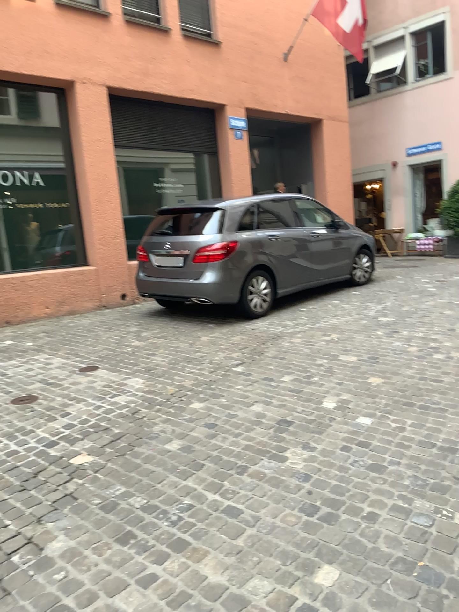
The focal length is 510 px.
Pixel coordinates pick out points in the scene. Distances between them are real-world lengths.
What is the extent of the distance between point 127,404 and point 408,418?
195cm

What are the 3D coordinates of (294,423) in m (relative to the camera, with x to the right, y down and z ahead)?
(0.42, 0.79, 3.25)

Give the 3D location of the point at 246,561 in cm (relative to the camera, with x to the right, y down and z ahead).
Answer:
(7, 106, 205)

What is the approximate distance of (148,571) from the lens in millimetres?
2031

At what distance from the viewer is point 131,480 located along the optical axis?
268cm

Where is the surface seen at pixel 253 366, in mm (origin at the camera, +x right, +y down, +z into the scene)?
(220, 585, 4469)

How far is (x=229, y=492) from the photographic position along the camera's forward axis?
2525mm

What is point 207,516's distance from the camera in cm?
235

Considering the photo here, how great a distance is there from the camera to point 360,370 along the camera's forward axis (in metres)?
4.15

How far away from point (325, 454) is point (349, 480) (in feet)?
0.93

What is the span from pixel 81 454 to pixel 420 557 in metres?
1.90

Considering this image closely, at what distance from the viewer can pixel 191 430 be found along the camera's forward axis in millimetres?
3244

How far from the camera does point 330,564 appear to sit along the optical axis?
2004mm

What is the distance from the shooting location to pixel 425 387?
3703mm

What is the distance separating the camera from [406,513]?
7.46 ft

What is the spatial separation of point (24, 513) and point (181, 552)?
85cm
